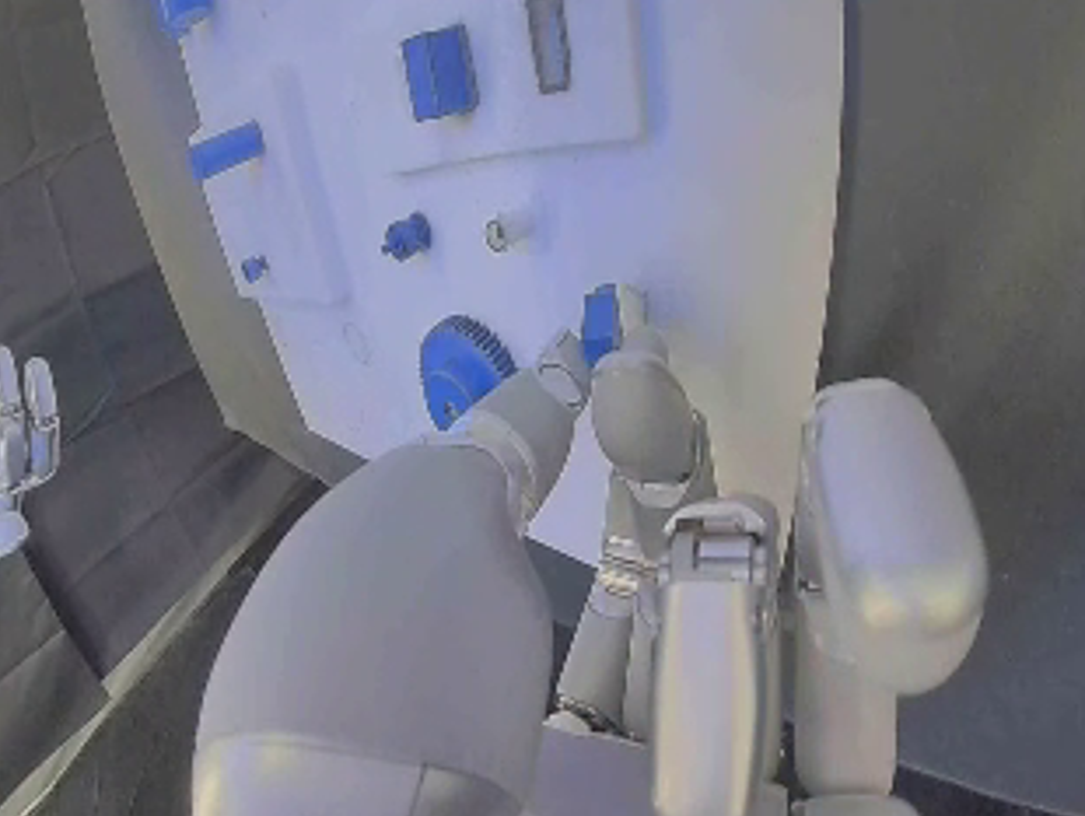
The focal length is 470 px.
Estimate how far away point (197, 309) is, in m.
0.488
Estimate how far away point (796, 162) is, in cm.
9.9
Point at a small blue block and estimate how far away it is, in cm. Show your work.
Pixel: (439, 64)
Edge pixels: (433, 33), (447, 116)
Span in pixels = √((447 − 433)² + (116 − 33)²) = 84 px
Real span ≈ 2.1 cm
Distance from the camera = focal length × real span / span in pixels = 470 × 2.1 / 84 = 11.8 cm
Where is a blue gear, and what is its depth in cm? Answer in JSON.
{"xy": [460, 362], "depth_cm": 20.2}
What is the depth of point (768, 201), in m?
0.109
